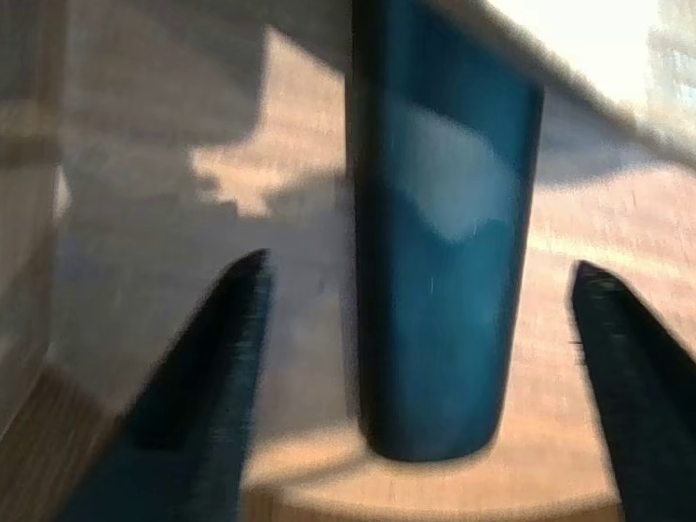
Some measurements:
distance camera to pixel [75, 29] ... 0.148 m
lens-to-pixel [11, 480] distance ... 0.147 m
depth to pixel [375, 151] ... 0.152 m
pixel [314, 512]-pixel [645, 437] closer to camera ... pixel [645, 437]
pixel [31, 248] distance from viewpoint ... 0.149 m
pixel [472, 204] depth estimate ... 0.151 m
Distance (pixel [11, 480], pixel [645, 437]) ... 0.142 m
